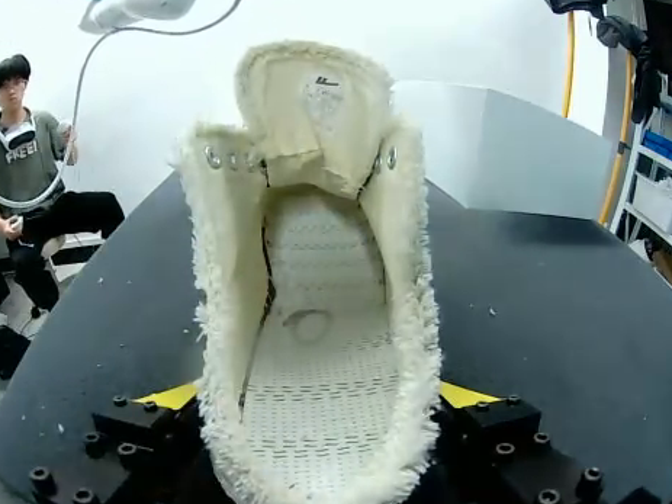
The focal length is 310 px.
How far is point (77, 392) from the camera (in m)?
0.109
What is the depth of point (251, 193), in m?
0.155
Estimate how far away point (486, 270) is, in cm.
21.1
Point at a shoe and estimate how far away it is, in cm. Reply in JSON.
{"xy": [318, 297], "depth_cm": 16.6}
